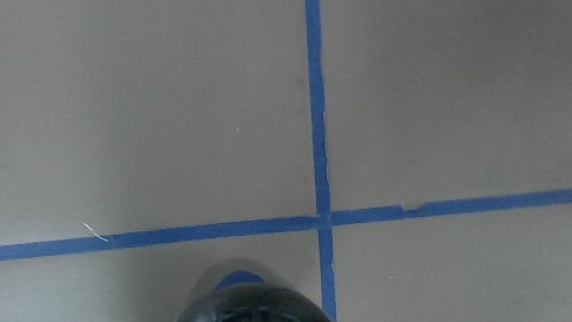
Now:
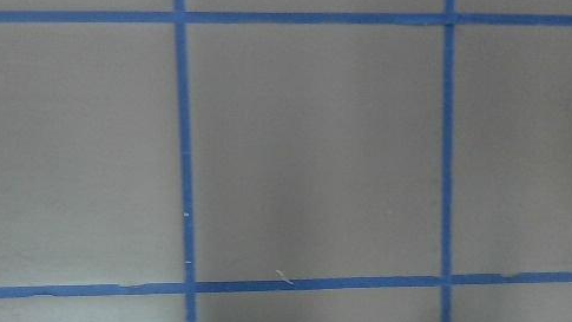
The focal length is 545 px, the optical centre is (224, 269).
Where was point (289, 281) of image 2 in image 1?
[102, 237]
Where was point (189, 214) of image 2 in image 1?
out of view
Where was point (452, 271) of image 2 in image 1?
[331, 208]
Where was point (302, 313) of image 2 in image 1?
[126, 280]
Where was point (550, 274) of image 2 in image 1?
[469, 202]
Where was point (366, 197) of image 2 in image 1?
[199, 111]
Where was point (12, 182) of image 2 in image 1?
out of view
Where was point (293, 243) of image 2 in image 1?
[101, 184]
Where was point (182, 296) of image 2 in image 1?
out of view
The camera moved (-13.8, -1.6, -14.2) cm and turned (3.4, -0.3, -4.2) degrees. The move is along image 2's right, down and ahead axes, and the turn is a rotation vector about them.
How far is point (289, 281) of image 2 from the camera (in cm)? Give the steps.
Match in image 1: (102, 237)
Lens distortion: small
Without the rotation = (102, 237) rotated by (-3.4, 0.3, 4.2) degrees = (107, 261)
Shift in x = 107 − 289 = -182 px
Pixels from centre = 107 − 224 = -117 px
Depth = (focal length × move right − pixels from centre × move ahead) ÷ shift = (545 × (-13.8) − (-117) × (-14.2)) ÷ (-182) = (-7521 − 1661.4) ÷ (-182) = -9182.4 ÷ (-182) = 50.5 cm
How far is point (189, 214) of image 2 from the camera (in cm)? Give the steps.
Match in image 1: out of view, so can't triangulate
Depth ≈ 49.3 cm
